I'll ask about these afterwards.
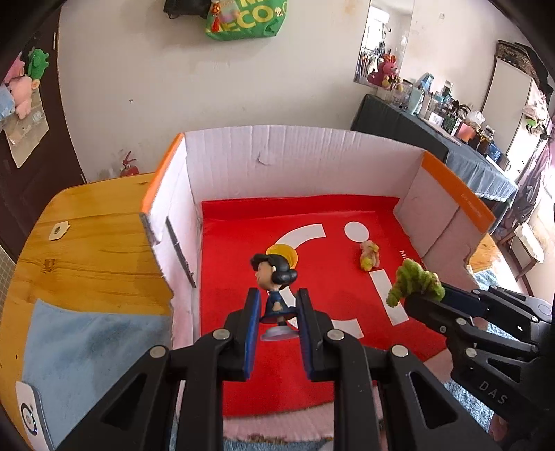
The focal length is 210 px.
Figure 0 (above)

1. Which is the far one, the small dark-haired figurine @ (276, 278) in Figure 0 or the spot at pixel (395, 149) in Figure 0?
the spot at pixel (395, 149) in Figure 0
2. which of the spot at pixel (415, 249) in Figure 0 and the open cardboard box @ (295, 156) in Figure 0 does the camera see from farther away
the spot at pixel (415, 249) in Figure 0
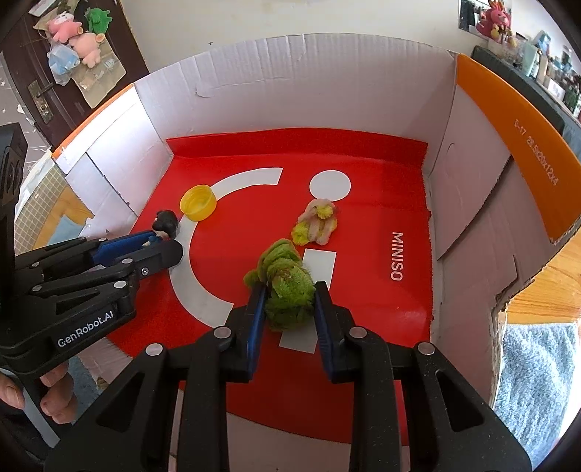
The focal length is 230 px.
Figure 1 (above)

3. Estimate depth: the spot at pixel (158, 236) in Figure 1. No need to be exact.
155 millimetres
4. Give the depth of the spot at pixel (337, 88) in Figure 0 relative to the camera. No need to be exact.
929 millimetres
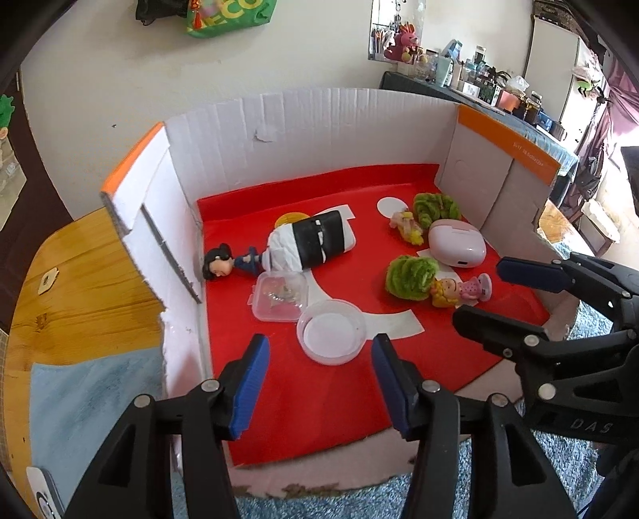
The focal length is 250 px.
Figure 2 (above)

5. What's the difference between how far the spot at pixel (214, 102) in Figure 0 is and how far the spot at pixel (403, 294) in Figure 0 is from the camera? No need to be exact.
775 millimetres
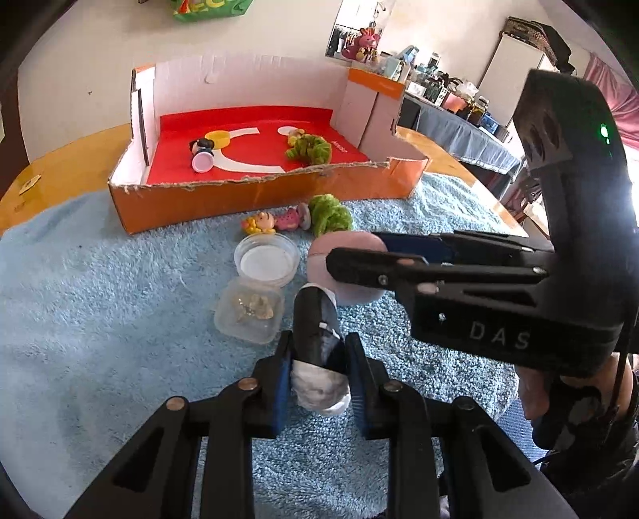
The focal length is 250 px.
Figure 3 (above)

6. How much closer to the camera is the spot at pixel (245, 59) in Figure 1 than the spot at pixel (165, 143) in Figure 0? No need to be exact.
890 millimetres
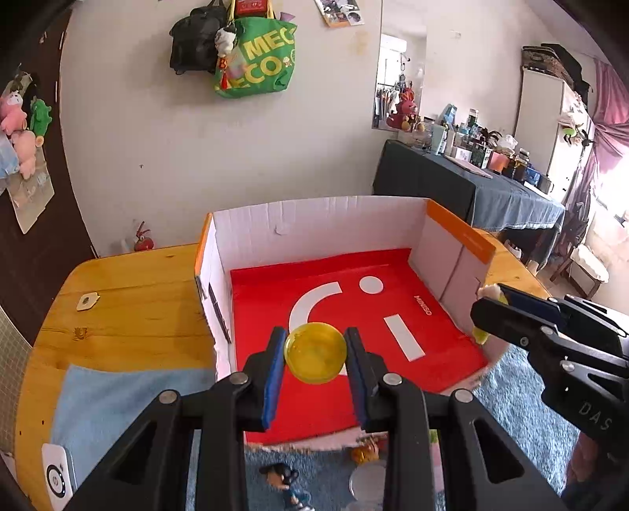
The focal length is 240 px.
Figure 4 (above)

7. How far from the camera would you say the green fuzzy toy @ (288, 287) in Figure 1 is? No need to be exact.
103 millimetres
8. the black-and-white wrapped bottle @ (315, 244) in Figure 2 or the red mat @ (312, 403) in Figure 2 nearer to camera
the red mat
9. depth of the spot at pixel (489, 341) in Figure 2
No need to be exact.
90 millimetres
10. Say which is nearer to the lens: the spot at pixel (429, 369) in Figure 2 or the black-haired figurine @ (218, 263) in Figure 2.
the spot at pixel (429, 369) in Figure 2
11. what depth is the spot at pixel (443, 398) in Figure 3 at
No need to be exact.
127 millimetres
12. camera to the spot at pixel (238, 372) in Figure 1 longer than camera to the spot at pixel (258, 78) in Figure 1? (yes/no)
no
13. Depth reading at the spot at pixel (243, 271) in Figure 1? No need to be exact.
145 millimetres
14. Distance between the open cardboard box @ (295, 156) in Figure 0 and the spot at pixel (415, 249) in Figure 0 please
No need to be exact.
194 millimetres
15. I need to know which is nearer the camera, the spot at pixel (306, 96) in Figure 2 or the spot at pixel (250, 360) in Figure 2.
the spot at pixel (250, 360) in Figure 2
